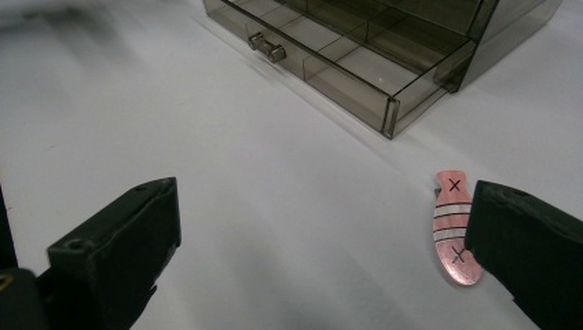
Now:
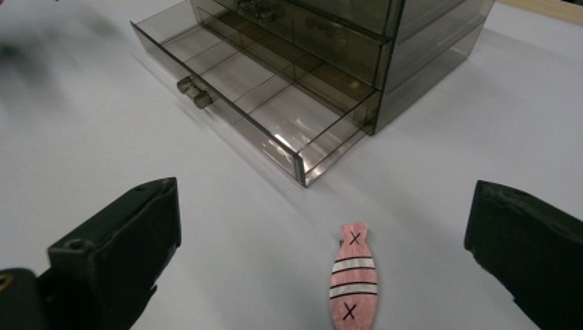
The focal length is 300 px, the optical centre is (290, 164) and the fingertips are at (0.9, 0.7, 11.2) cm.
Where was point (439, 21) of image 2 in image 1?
out of view
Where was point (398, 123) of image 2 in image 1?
[479, 82]
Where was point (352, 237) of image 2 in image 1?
[451, 183]
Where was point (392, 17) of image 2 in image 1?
out of view
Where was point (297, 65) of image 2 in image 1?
[373, 22]
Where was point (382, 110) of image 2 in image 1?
[473, 63]
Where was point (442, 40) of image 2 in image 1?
out of view
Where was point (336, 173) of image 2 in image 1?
[420, 128]
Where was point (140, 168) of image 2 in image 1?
[215, 118]
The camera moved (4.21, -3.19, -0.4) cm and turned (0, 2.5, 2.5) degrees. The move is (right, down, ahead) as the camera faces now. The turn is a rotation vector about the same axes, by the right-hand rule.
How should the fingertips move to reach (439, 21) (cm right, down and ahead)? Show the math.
Match in image 1: out of view, so can't triangulate
Estimated depth ≈ 17.5 cm
Right of the camera ≈ 8.7 cm
Down from the camera ≈ -8.5 cm
From the fingertips = (right, down, depth) − fingertips = (8.7, -8.5, 17.5) − (0.9, 0.7, 11.2) = (7.8, -9.2, 6.3) cm
Between the fingers? no
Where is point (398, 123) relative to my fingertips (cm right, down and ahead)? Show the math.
Match in image 1: (479, 82)
Lens distortion: small
Corrected for the turn = (479, 82) rotated by (0, -2.5, -2.5) degrees = (458, 76)
Parallax in x = 458 − 398 = 60 px
Pixels from centre = 458 − 290 = 168 px
Depth = (focal length × move right − pixels from centre × move ahead) / parallax = (300 × 4.21 − 168 × (-0.4)) / 60 = (1263 − (-67.2)) / 60 = 1330.2 / 60 = 22.2 cm
Right of the camera = (x − centre x) × depth / focal length = (398 − 290) × 22.2 / 300 = 8.0 cm
Down from the camera = (y − centre y) × depth / focal length = (123 − 164) × 22.2 / 300 = -3.0 cm
From the fingertips = (right, down, depth) − fingertips = (8.0, -3.0, 22.2) − (0.9, 0.7, 11.2) = (7.1, -3.7, 11.0) cm
Between the fingers? no
